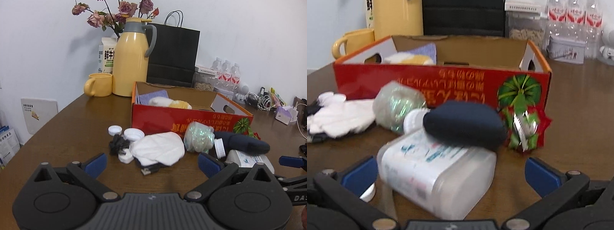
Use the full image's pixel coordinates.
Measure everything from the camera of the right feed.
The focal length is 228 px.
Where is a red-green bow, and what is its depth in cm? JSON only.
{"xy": [526, 125], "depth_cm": 23.5}
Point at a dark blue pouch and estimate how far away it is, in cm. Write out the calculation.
Position in the image: (465, 124)
Endpoints: (423, 118), (506, 129)
Size in the image = sqrt((506 - 423)**2 + (129 - 118)**2) = 84 px
Real size ~ 6.9 cm
Distance = focal length * real size / size in the image = 228 * 6.9 / 84 = 18.7 cm
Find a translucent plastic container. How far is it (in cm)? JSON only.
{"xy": [436, 172], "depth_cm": 15.7}
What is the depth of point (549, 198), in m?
0.069
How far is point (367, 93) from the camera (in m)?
0.336
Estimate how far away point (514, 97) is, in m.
0.290
